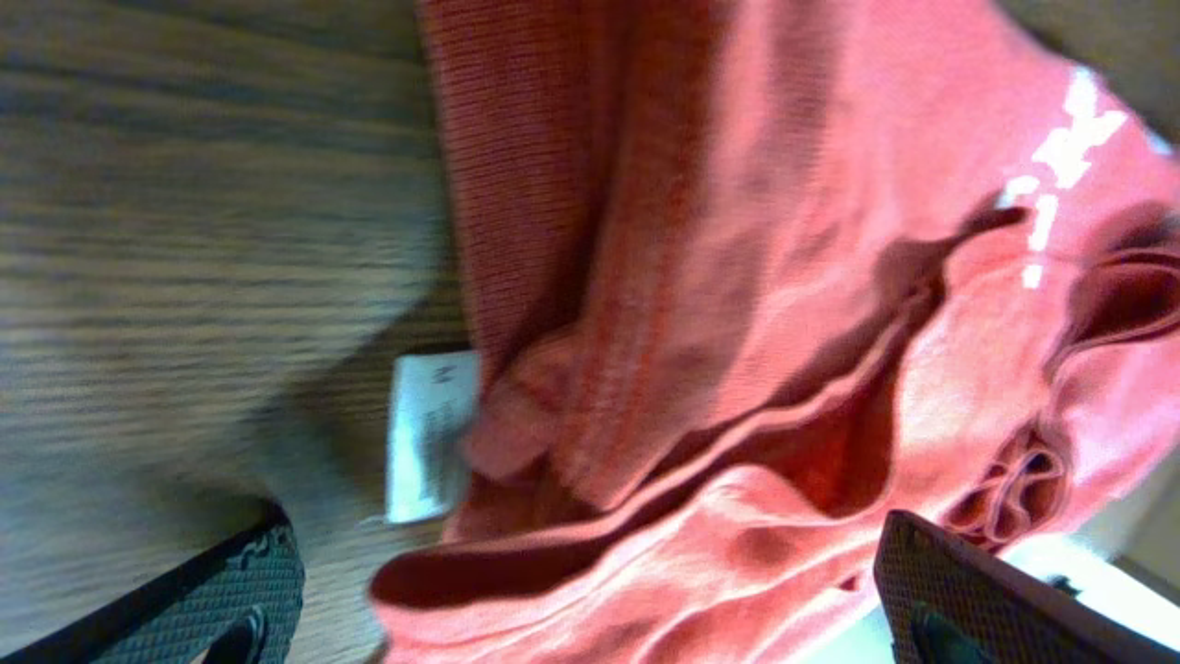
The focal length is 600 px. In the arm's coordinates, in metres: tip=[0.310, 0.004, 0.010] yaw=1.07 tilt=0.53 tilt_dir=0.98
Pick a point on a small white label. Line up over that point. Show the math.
Small white label: pixel (428, 434)
Going straight down, the gripper lands at: (569, 521)
Gap right in the picture ≈ -0.017 m
Gap up in the picture ≈ 0.011 m
Picture right, in the arm's axes = (cos(yaw), sin(yaw)) = (cos(1.07), sin(1.07)) = (0.480, 0.877)
Picture up, in the arm's axes = (-sin(yaw), cos(yaw)) = (-0.877, 0.480)
Move = gap right × picture right + gap up × picture up = -0.017 × (0.480, 0.877) + 0.011 × (-0.877, 0.480) = (-0.018, -0.010) m
Target = tip + move = (0.310, 0.004) + (-0.018, -0.010) = (0.292, -0.006) m
Length of the move = √((-0.018)² + (-0.010)²) = 0.021 m
Lined up to begin with (within 0.02 m)? 0.021 ≥ 0.02, so no
